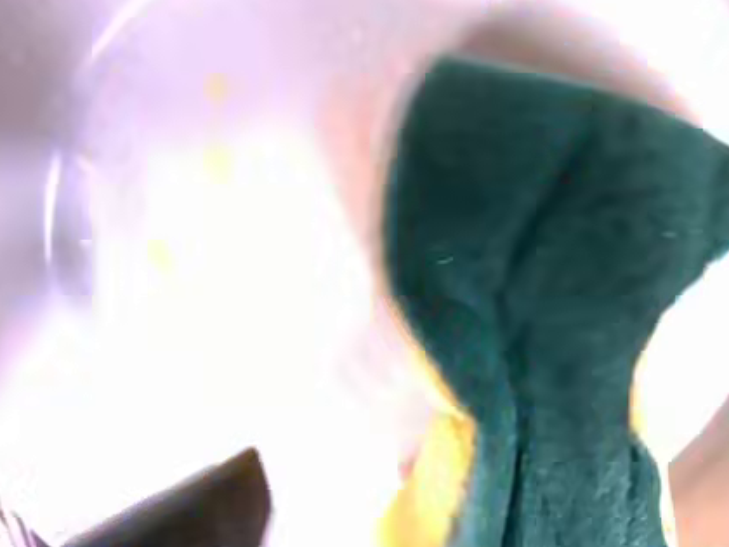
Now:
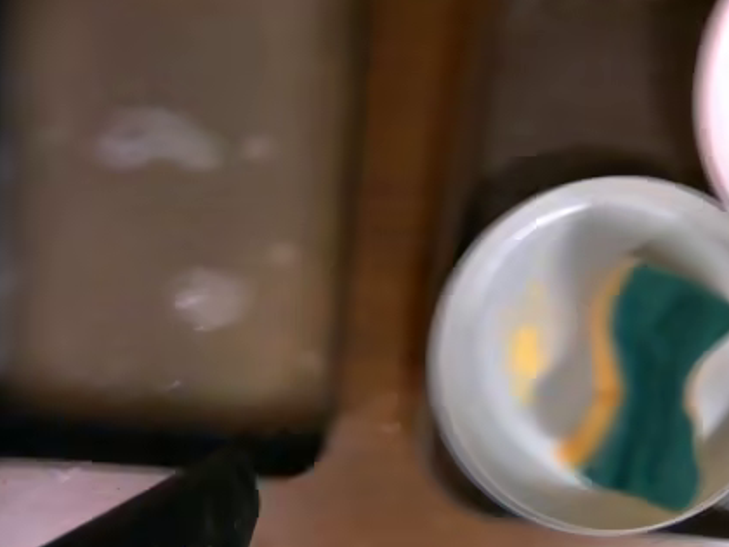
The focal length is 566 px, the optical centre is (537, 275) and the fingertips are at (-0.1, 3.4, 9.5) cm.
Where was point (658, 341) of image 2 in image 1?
[531, 280]
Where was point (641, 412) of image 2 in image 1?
[513, 467]
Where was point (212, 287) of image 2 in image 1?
out of view
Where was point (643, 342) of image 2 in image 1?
[489, 291]
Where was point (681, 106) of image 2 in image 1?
out of view
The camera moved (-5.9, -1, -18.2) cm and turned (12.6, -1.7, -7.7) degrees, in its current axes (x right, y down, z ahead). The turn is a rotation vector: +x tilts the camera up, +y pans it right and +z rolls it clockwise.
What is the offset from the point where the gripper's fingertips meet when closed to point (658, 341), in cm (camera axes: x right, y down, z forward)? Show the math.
In image 1: (531, 280)
Lens distortion: small
Without the rotation = (531, 280) rotated by (-12.6, 1.7, 7.7) degrees = (539, 407)
Shift in x = 539 - 658 = -119 px
Pixels from centre = 539 - 537 = 2 px
Depth = (focal length · move right - pixels from centre · move ahead) / shift = (566 · (-5.9) - 2 · (-18.2)) / (-119) = (-3339.4 - (-36.4)) / (-119) = -3303 / (-119) = 27.8 cm
Right of the camera = (x - centre x) · depth / focal length = (658 - 537) · 27.8 / 566 = 5.9 cm
Down from the camera = (y - centre y) · depth / focal length = (341 - 275) · 27.8 / 566 = 3.2 cm
Offset = (right, down, depth) - fingertips = (5.9, 3.2, 27.8) - (-0.1, 3.4, 9.5) = (6.0, -0.2, 18.3) cm
Between the fingers? no
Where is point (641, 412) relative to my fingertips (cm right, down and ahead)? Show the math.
In image 1: (513, 467)
Lens distortion: small
Without the rotation = (513, 467) rotated by (-12.6, 1.7, 7.7) degrees = (491, 614)
Shift in y = 614 - 412 = 202 px
Pixels from centre = 614 - 275 = 339 px
Depth = (focal length · move down - pixels from centre · move ahead) / shift = (566 · (-1) - 339 · (-18.2)) / 202 = (-566 - (-6169.8)) / 202 = 5603.8 / 202 = 27.7 cm
Right of the camera = (x - centre x) · depth / focal length = (641 - 537) · 27.7 / 566 = 5.1 cm
Down from the camera = (y - centre y) · depth / focal length = (412 - 275) · 27.7 / 566 = 6.7 cm
Offset = (right, down, depth) - fingertips = (5.1, 6.7, 27.7) - (-0.1, 3.4, 9.5) = (5.2, 3.3, 18.2) cm
Between the fingers? no
